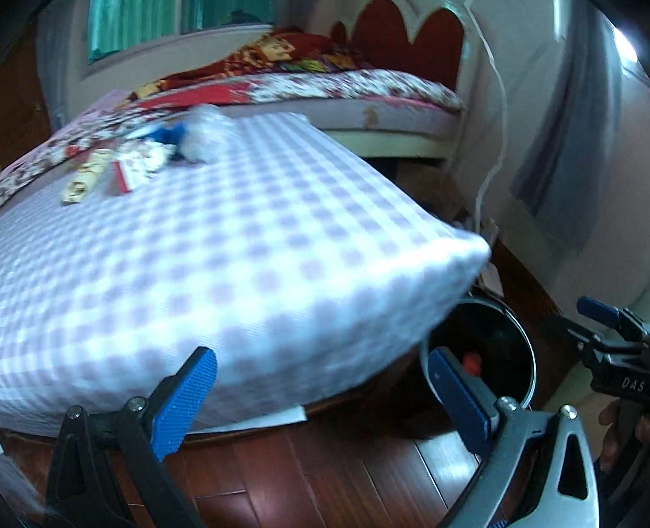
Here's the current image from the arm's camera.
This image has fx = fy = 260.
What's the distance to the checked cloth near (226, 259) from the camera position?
17.1 centimetres
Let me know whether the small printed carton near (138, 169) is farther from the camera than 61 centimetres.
no
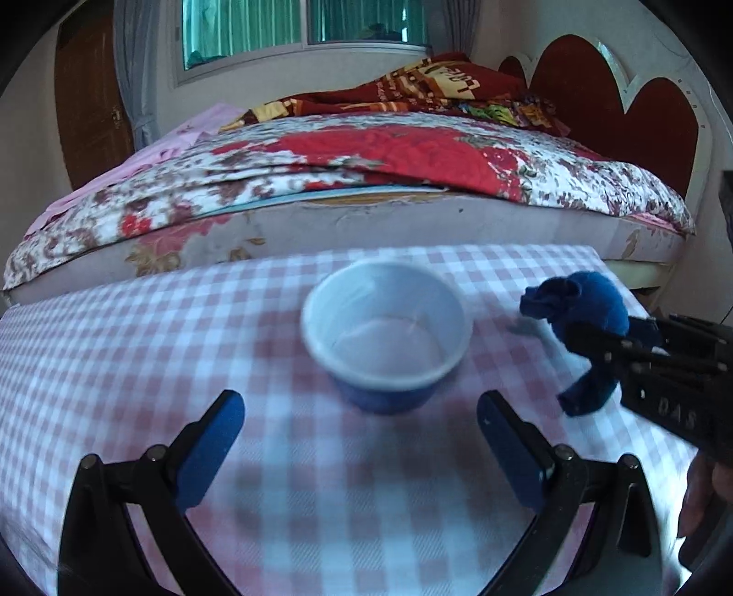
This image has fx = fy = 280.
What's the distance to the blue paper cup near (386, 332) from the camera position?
18.8 centimetres
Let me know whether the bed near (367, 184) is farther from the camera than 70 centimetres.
no
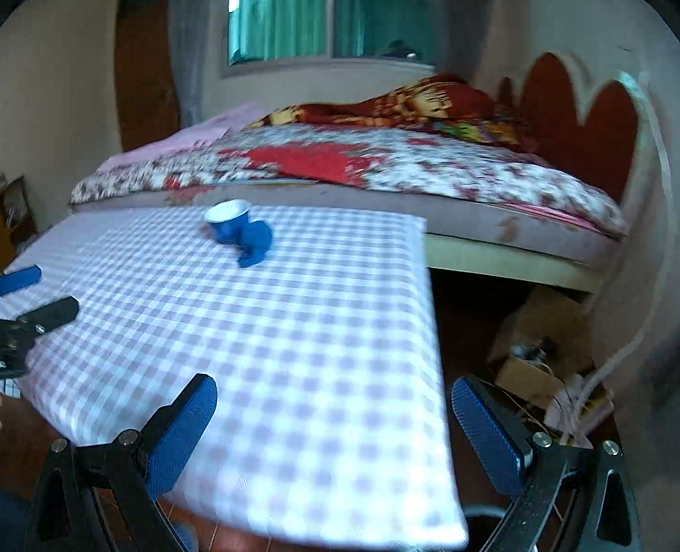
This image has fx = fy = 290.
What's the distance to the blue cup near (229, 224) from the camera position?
43.0 centimetres
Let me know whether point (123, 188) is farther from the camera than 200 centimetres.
no
